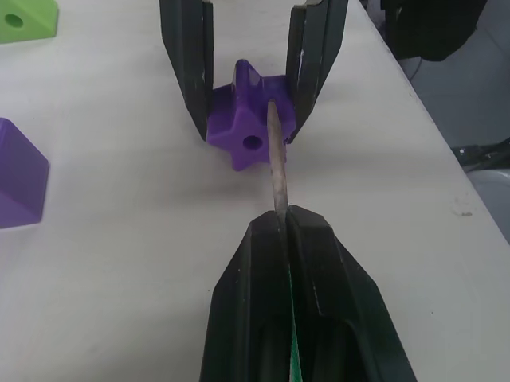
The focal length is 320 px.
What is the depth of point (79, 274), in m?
0.112
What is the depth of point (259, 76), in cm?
12.0
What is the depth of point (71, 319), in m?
0.104
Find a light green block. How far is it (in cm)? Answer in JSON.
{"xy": [25, 19], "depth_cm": 17.0}
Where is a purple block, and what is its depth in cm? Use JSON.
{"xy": [24, 166], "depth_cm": 11.3}
